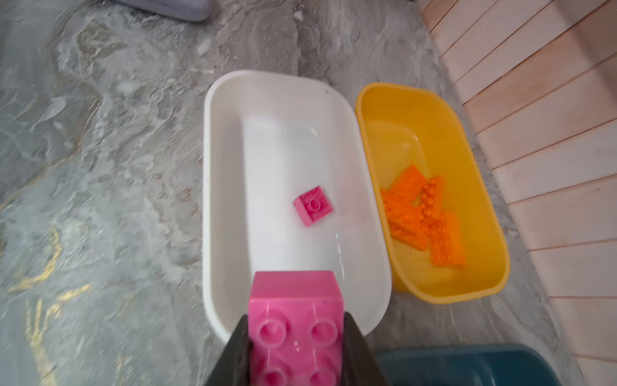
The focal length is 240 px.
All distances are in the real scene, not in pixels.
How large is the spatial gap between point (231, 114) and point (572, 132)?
0.50 metres

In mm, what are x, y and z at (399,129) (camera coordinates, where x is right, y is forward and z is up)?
(139, 388, 93)

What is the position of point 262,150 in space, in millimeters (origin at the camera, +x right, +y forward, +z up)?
(-58, 294, 49)

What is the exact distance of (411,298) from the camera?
0.31 meters

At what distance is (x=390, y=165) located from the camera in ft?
1.18

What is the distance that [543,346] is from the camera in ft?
1.18

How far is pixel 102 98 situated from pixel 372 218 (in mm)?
313

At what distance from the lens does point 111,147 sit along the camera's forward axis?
0.768 ft

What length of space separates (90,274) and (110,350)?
2.43 inches

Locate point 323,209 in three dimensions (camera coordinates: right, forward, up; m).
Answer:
(0.015, 0.274, -0.017)

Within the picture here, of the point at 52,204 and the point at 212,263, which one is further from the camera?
the point at 52,204

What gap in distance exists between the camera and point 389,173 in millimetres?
355

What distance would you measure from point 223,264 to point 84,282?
115 millimetres

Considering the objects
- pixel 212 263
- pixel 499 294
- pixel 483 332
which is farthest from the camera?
pixel 499 294

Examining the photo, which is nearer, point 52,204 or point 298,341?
point 298,341

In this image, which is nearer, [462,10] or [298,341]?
[298,341]

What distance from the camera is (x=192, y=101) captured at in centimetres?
28.3

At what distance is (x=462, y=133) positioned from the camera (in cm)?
34.2

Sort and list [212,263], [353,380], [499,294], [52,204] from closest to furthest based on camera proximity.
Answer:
[353,380] < [212,263] < [52,204] < [499,294]

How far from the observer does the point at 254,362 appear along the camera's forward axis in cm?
7.9

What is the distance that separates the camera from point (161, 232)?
0.23 m

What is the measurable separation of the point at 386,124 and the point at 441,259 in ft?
0.63

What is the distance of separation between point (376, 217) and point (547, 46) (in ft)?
1.39
